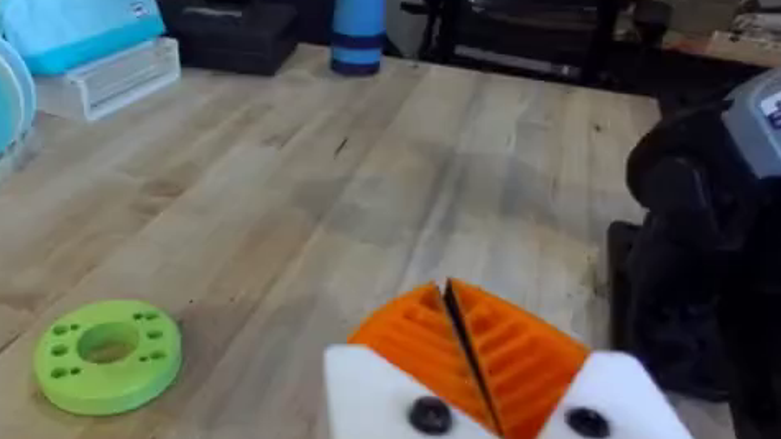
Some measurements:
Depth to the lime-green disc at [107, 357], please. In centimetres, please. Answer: Maybe 39.4 centimetres.
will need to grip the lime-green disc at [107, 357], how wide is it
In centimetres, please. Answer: I'd put it at 8.8 centimetres.
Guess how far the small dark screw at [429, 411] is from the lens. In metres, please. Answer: I'd estimate 0.113 metres.
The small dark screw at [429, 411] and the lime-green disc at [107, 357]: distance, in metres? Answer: Roughly 0.322 metres.
